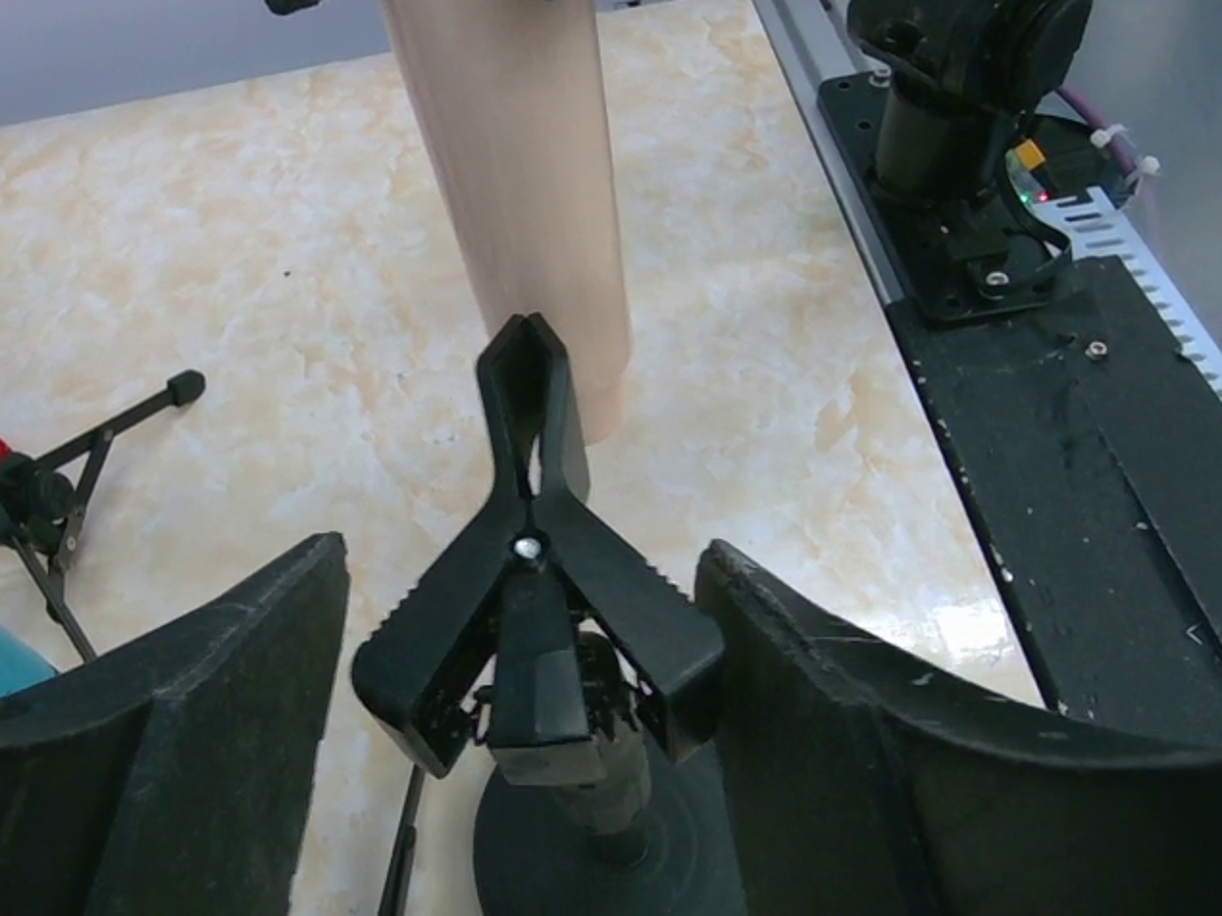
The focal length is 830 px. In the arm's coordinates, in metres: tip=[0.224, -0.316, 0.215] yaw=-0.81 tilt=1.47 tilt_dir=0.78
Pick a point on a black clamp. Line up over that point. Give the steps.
Black clamp: at (535, 574)
Where the gripper would land: (511, 562)
Error right in the image ≈ 0.008 m
Error up in the image ≈ -0.015 m
Image right, in the arm's axes = (cos(yaw), sin(yaw)) = (cos(-0.81), sin(-0.81)) = (0.689, -0.724)
Image up, in the arm's axes = (-sin(yaw), cos(yaw)) = (0.724, 0.689)
Move = error right × image right + error up × image up = 0.008 × (0.689, -0.724) + (-0.015) × (0.724, 0.689) = (-0.005, -0.016) m
New position = tip + move = (0.224, -0.316) + (-0.005, -0.016) = (0.219, -0.332) m
Distance to move = √((-0.005)² + (-0.016)²) = 0.017 m
Lined up before moving (within 0.02 m)? 0.017 < 0.02, so yes
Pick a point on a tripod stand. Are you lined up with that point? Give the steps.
Tripod stand: at (14, 507)
Where the gripper would land: (511, 562)
Error right in the image ≈ -0.246 m
Error up in the image ≈ 0.116 m
Image right, in the arm's axes = (cos(yaw), sin(yaw)) = (cos(-0.81), sin(-0.81)) = (0.689, -0.724)
Image up, in the arm's axes = (-sin(yaw), cos(yaw)) = (0.724, 0.689)
Move = error right × image right + error up × image up = -0.246 × (0.689, -0.724) + 0.116 × (0.724, 0.689) = (-0.086, 0.258) m
New position = tip + move = (0.224, -0.316) + (-0.086, 0.258) = (0.138, -0.058) m
Distance to move = √((-0.086)² + 0.258²) = 0.272 m
Lined up (within 0.02 m)? 0.272 ≥ 0.02, so no
